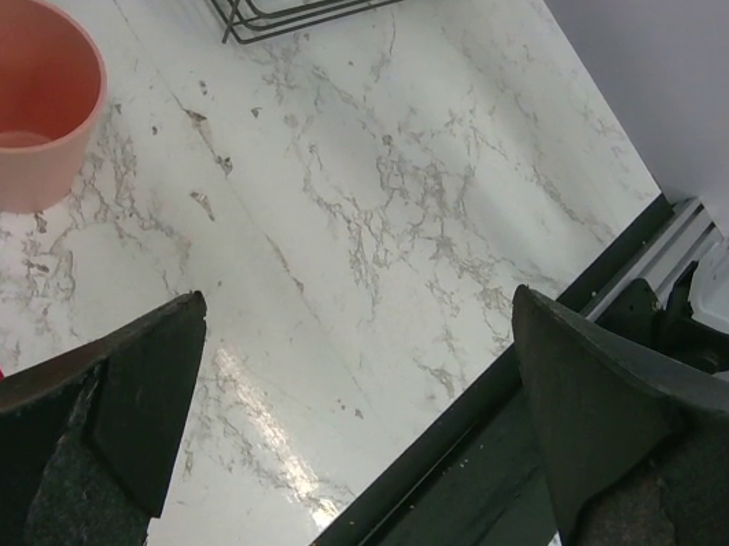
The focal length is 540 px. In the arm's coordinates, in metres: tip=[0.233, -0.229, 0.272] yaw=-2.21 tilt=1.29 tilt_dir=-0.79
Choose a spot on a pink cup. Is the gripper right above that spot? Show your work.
Pink cup: pixel (6, 92)
Where the gripper would land: (188, 387)
Error right in the picture ~ -0.134 m
Error up in the picture ~ 0.161 m
Picture right, in the arm's axes = (cos(yaw), sin(yaw)) = (cos(-2.21), sin(-2.21)) = (-0.597, -0.803)
Picture up, in the arm's axes = (-sin(yaw), cos(yaw)) = (0.803, -0.597)
Move = error right * picture right + error up * picture up = -0.134 * (-0.597, -0.803) + 0.161 * (0.803, -0.597) = (0.209, 0.011) m
Goal = tip + move = (0.233, -0.229) + (0.209, 0.011) = (0.442, -0.218) m
Distance to move = sqrt(0.209**2 + 0.011**2) = 0.209 m
Lined up (within 0.02 m)? 0.209 >= 0.02, so no
